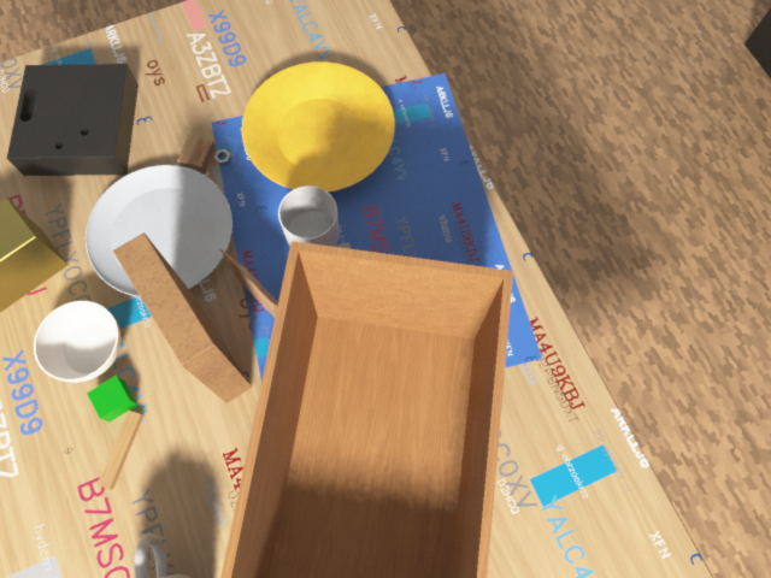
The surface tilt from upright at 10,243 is 89°.
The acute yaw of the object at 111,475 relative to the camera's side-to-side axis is 74°.
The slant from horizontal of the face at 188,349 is 0°.
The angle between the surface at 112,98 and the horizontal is 0°.
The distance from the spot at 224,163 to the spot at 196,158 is 3.1cm.
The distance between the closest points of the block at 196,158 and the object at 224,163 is 0.5cm.
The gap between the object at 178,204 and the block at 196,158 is 0.4cm.
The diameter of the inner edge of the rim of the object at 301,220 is 5.7cm.
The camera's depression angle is 70°.
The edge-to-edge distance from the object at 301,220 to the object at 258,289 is 5.0cm.
